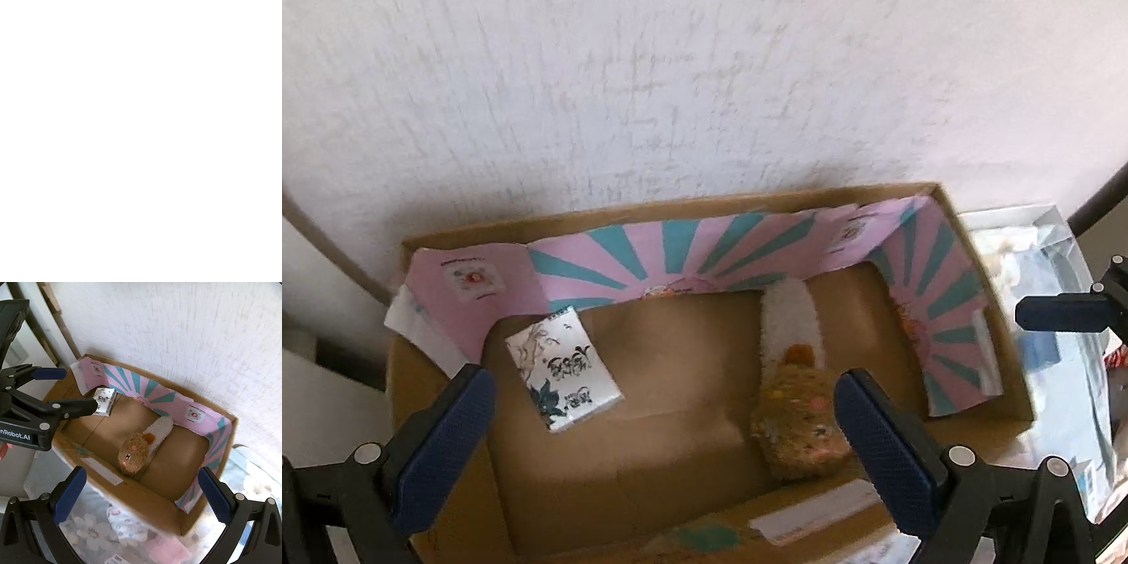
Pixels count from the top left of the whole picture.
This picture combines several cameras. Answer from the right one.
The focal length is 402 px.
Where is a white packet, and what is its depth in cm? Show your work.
Location: (566, 372)
Edge pixels: (538, 322), (587, 417)
Span in pixels = √((587 - 538)² + (417 - 322)²) = 107 px
Real span ≈ 6.7 cm
Depth = focal length × real span / span in pixels = 402 × 6.7 / 107 = 25.2 cm
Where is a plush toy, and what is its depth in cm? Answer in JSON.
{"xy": [797, 417], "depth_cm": 20.9}
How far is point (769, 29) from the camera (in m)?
0.143
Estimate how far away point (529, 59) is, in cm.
13.6
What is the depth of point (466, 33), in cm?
11.6
